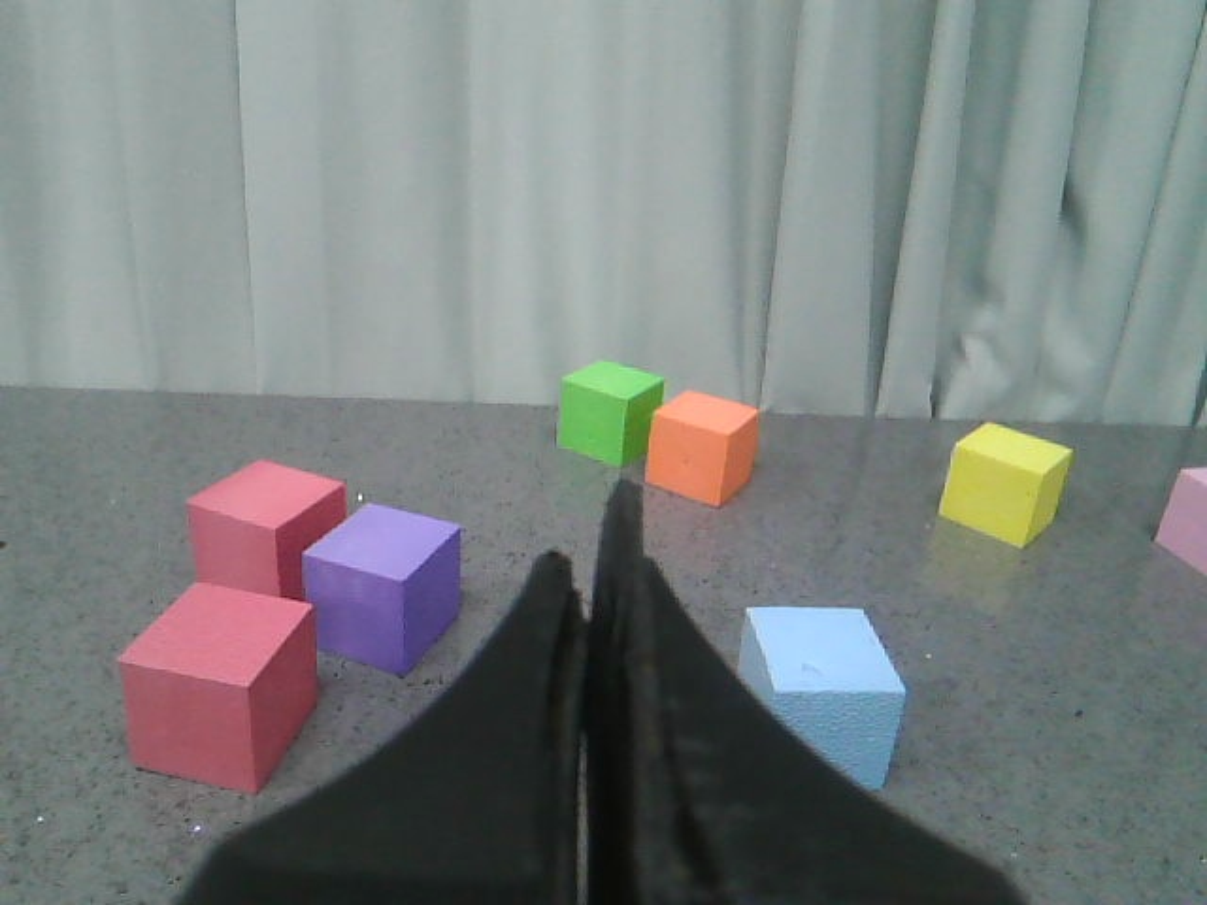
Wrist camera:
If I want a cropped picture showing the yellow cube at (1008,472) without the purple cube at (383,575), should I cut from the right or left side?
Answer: Left
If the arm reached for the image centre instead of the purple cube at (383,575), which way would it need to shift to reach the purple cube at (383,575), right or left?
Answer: Left
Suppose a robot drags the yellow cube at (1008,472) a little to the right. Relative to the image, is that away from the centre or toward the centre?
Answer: Away from the centre
